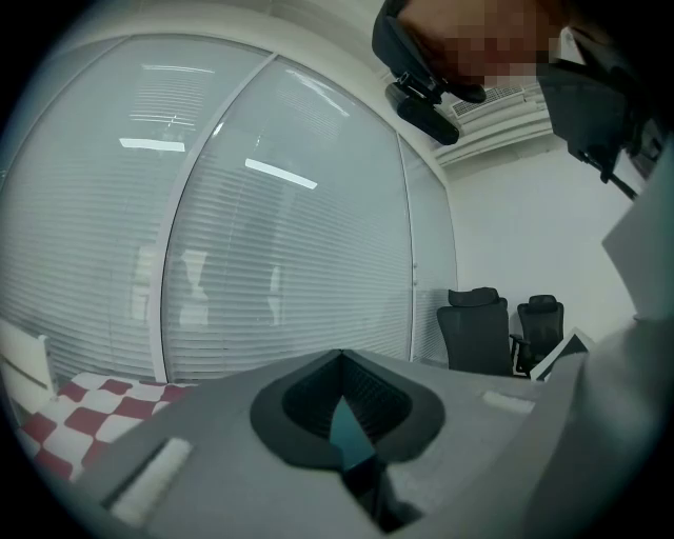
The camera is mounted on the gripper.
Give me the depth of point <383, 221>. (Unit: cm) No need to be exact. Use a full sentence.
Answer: Seen from the camera, point <383, 221> lies at a depth of 76 cm.
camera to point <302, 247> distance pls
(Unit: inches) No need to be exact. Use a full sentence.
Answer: Point <302, 247> sits 20 in from the camera.
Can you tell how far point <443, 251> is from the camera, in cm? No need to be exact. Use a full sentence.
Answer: Point <443, 251> has a depth from the camera of 125 cm.
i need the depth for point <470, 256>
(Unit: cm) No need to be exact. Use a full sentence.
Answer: Point <470, 256> is at a depth of 147 cm.
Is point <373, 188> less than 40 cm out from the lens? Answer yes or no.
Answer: no
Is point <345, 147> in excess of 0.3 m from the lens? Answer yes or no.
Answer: yes
